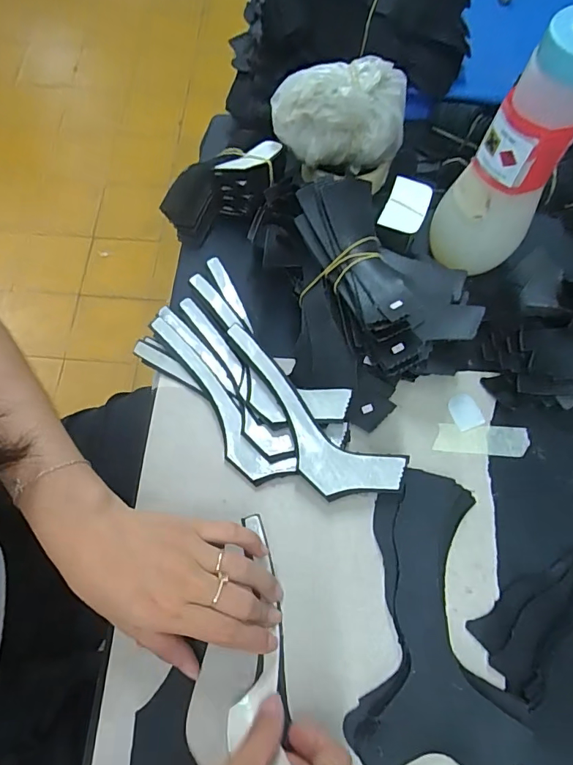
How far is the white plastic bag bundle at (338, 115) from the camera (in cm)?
40.3
